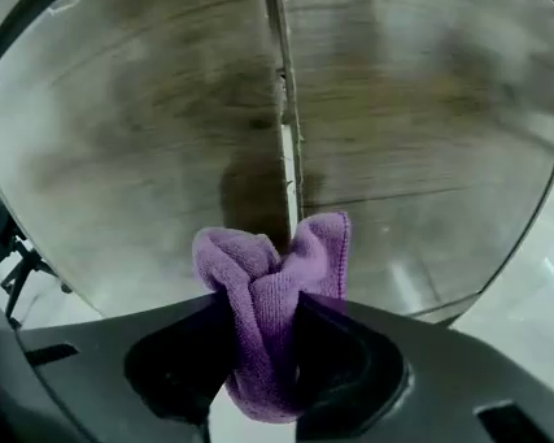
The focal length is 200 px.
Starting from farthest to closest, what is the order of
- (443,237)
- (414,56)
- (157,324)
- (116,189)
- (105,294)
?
(105,294) > (443,237) > (116,189) > (414,56) > (157,324)

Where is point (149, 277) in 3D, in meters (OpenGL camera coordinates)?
(-0.145, -0.067, -0.200)

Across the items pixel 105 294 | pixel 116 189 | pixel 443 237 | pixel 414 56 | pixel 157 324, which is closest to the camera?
pixel 157 324

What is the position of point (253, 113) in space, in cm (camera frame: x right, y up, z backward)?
(-1.3, 6.3, -10.4)

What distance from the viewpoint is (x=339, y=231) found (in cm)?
10.8

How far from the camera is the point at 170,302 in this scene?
234mm

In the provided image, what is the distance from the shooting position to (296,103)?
101mm

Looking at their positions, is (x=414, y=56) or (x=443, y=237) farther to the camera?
(x=443, y=237)

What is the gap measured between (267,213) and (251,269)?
0.061 m

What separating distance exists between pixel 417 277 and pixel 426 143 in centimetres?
17.8

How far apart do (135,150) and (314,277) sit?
5.45 inches

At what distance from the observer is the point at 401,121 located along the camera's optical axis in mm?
107

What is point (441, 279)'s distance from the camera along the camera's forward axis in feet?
0.766

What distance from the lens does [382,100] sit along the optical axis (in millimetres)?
99

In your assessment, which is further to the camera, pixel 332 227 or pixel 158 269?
pixel 158 269

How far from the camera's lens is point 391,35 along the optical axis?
0.246 feet

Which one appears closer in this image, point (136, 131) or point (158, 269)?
point (136, 131)

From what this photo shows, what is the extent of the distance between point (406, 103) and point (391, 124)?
17mm

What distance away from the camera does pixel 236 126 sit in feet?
0.353

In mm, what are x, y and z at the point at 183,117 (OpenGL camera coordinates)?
(-57, 62, -101)

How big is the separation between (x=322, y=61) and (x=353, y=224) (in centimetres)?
12.1

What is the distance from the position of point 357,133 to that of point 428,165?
0.069 metres

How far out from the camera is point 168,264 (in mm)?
185
